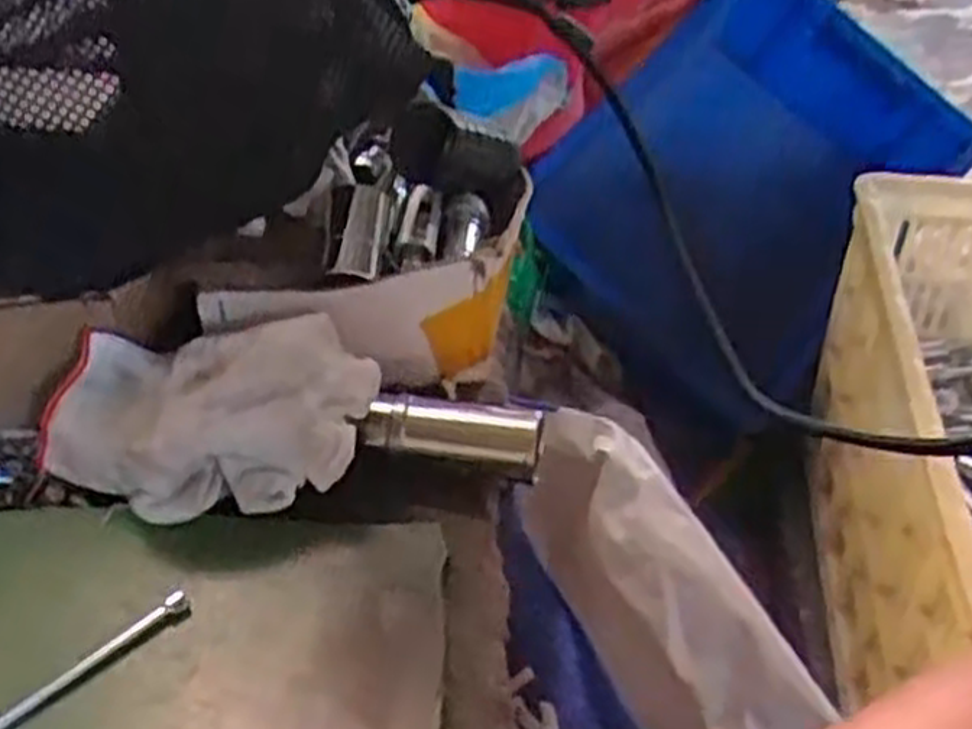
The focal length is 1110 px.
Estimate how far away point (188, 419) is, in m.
0.40
